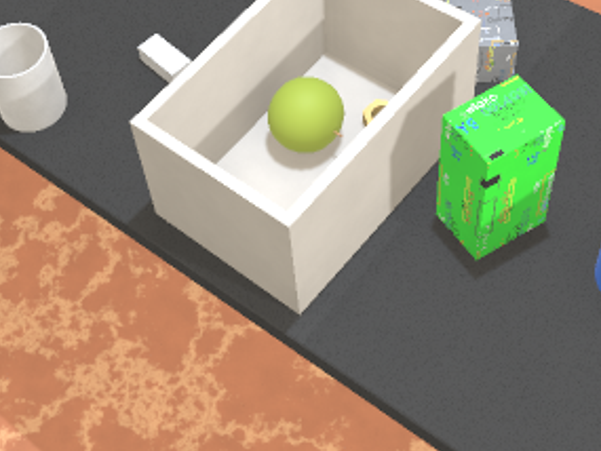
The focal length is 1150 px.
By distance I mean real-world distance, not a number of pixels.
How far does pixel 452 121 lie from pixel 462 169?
54 mm

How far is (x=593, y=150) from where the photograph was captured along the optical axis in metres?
1.284

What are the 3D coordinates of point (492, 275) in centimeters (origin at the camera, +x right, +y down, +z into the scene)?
(18.8, 4.8, 121.3)

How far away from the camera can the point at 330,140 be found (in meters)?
1.264

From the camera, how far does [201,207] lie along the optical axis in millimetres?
1164

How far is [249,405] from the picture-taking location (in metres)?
1.986

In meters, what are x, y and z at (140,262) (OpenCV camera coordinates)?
(-0.296, 0.070, 2.140)

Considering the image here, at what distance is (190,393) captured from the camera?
2.001m

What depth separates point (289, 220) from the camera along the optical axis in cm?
105.7

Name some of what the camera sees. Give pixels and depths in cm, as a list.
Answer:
- box (496, 165): 108.5 cm
- mug (26, 91): 127.6 cm

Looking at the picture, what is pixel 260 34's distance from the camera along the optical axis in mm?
1221

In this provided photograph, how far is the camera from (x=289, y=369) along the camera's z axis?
2017 mm
